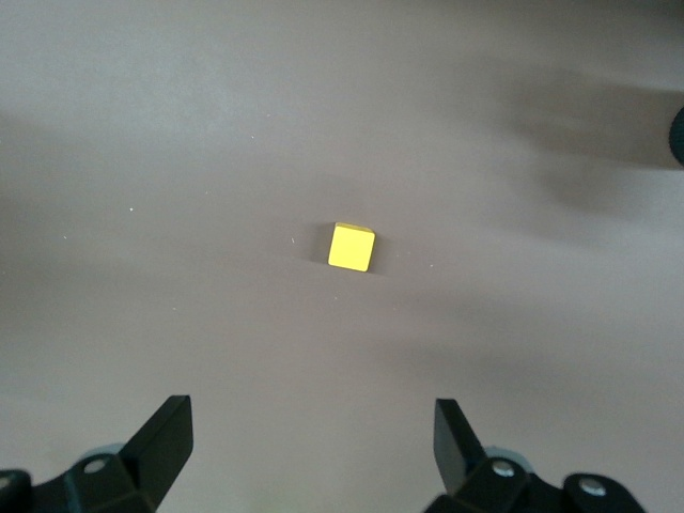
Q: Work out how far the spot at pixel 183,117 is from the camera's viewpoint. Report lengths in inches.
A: 20.8
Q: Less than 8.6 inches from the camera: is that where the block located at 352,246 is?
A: nope
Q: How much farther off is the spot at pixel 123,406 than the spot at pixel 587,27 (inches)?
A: 4.0
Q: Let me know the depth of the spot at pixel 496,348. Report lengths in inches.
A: 23.1
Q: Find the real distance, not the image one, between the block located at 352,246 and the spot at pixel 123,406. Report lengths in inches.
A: 16.6
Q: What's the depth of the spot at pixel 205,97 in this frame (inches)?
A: 20.6
